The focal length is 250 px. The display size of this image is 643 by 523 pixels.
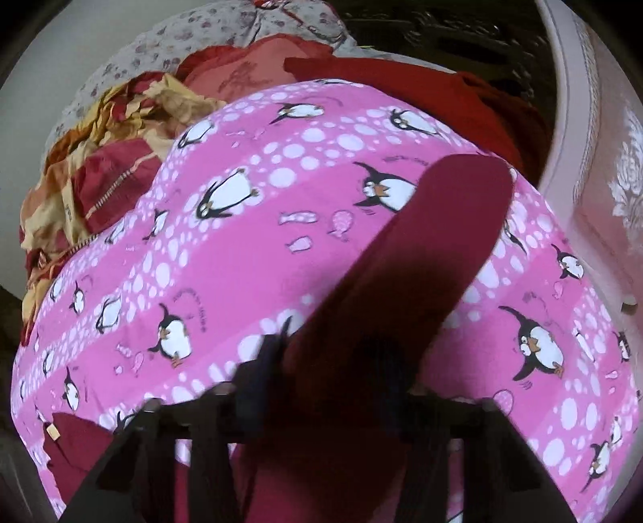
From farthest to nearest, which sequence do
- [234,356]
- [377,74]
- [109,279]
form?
[377,74] > [109,279] > [234,356]

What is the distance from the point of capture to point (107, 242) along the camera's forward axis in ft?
0.831

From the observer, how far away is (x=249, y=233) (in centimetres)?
14.9

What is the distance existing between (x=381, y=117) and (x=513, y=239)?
0.513ft

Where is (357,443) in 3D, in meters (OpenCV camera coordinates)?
(0.018, 0.074, 0.091)

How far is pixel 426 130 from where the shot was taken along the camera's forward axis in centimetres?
18.5

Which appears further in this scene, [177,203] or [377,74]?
[377,74]

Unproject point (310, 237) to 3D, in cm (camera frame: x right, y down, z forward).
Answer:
(-0.4, -2.3, 14.1)

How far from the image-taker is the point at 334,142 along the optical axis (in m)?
0.172

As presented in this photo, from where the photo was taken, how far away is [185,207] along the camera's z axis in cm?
18.8

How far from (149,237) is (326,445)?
10.11 inches

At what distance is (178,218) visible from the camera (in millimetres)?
189

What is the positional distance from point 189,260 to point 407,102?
282mm

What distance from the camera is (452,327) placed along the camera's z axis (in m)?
0.109

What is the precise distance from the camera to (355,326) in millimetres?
104

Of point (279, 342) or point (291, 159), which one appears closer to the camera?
point (279, 342)

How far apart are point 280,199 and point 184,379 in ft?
0.450
